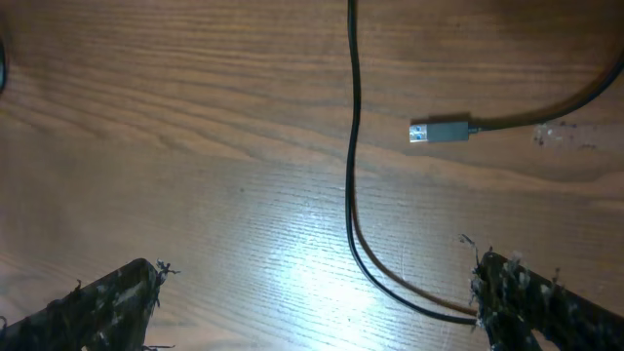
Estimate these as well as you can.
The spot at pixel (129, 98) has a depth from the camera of 30.5 cm.
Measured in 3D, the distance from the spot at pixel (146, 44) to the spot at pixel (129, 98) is 5.5 cm.
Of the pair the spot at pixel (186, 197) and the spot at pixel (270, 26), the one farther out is the spot at pixel (186, 197).
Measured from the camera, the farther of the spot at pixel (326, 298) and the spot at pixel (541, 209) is the spot at pixel (326, 298).
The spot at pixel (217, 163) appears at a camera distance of 28.7 cm.
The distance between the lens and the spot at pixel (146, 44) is 28.9 cm.
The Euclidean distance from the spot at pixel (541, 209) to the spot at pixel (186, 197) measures 29.2 cm.
